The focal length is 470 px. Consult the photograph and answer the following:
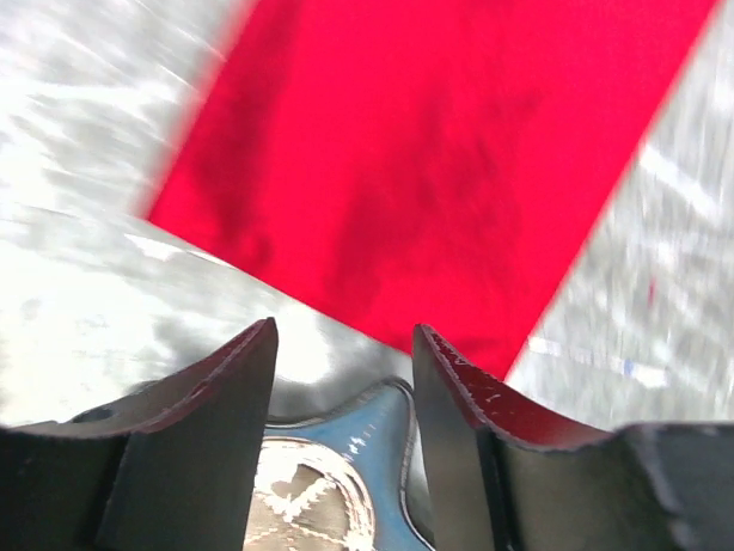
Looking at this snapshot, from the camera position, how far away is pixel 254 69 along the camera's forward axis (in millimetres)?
264

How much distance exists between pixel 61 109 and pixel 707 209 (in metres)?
0.376

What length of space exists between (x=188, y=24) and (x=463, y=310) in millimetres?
226

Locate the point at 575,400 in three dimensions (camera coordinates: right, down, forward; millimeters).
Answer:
(122, 73, 273)

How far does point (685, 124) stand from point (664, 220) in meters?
0.055

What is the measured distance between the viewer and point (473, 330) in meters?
0.270

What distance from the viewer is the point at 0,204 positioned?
0.888ft

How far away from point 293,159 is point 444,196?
88 millimetres

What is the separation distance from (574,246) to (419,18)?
15.5 cm

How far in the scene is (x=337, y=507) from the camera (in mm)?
269

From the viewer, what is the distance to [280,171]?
266 millimetres

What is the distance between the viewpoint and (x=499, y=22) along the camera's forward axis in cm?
26.0

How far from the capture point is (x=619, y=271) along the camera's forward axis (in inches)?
10.56

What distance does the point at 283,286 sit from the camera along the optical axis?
0.271m

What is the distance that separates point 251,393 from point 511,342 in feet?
0.616

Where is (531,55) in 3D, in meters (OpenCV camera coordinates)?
(0.092, -0.122, 0.260)

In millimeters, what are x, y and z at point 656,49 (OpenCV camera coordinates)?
(161, -126, 260)

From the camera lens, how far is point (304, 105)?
0.867 feet
